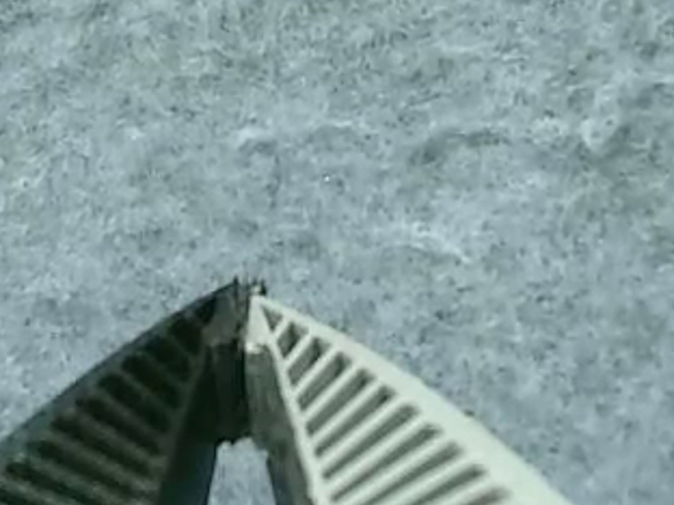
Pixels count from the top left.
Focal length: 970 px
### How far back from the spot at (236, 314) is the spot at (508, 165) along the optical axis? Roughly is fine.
Roughly 3 cm.

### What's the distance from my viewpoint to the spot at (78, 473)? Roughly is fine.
Roughly 9 cm.

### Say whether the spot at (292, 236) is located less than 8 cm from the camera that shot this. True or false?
False.

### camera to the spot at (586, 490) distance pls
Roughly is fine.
Roughly 15 cm.

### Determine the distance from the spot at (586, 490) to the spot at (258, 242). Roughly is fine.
Roughly 6 cm.

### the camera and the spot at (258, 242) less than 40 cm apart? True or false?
True.

